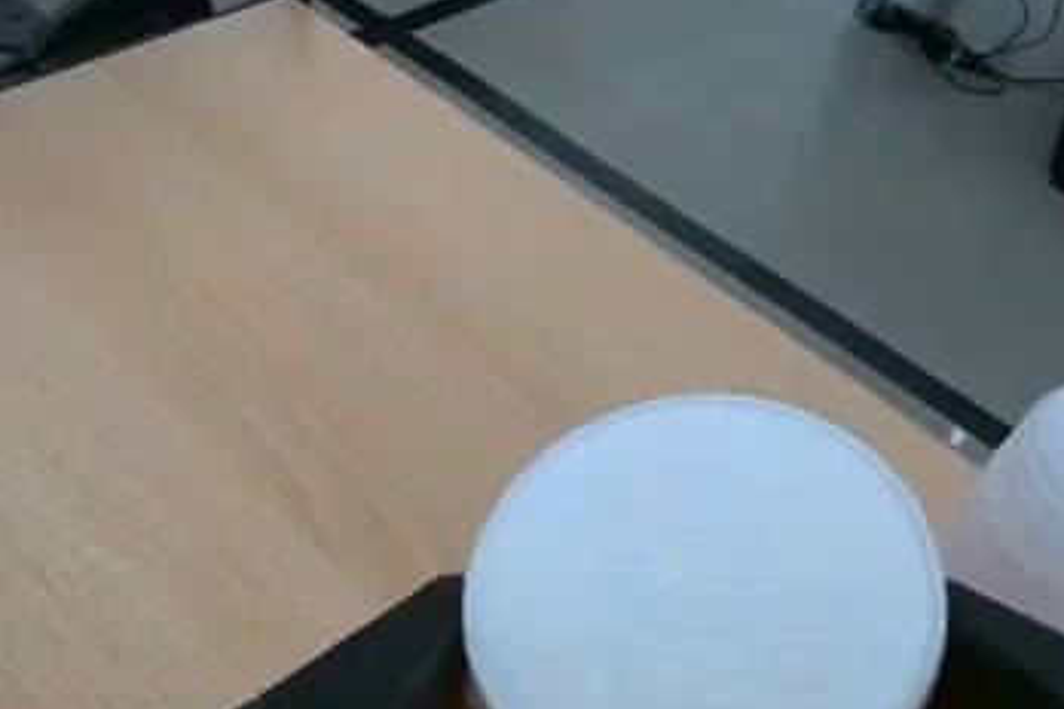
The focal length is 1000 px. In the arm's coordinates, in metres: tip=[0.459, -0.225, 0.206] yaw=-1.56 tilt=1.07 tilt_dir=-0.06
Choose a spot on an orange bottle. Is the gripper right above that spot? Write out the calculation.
Orange bottle: at (713, 689)
Spot straight below the gripper: (687, 612)
Offset right in the image ≈ -0.002 m
Offset up in the image ≈ -0.017 m
Image right, in the arm's axes = (cos(yaw), sin(yaw)) = (cos(-1.56), sin(-1.56)) = (0.011, -1.000)
Image up, in the arm's axes = (-sin(yaw), cos(yaw)) = (1.000, 0.011)
Move = offset right × image right + offset up × image up = -0.002 × (0.011, -1.000) + (-0.017) × (1.000, 0.011) = (-0.017, 0.002) m
Target = tip + move = (0.459, -0.225) + (-0.017, 0.002) = (0.442, -0.223) m
Distance to move = √((-0.017)² + 0.002²) = 0.017 m
Lined up (within 0.02 m)? 0.017 < 0.02, so yes
